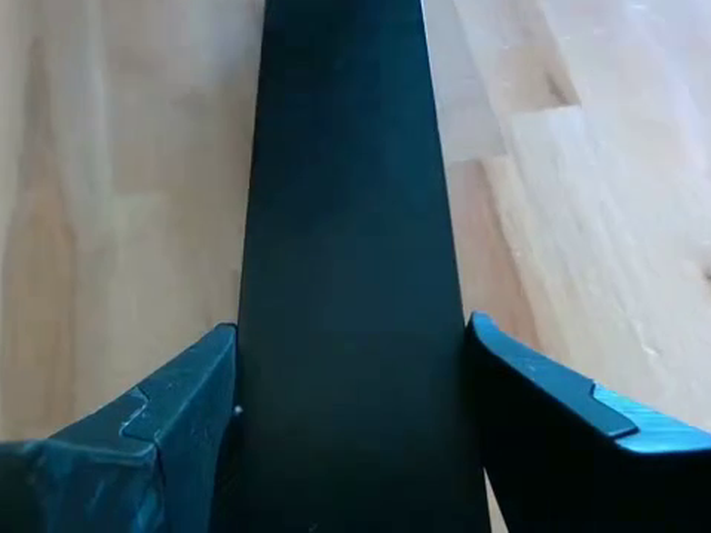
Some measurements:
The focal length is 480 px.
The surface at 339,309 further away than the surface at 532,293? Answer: no
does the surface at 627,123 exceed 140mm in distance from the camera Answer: yes
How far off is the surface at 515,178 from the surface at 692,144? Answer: 90mm
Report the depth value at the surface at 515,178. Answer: 221mm
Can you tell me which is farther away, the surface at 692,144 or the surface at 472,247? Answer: the surface at 692,144
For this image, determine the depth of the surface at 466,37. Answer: 243mm
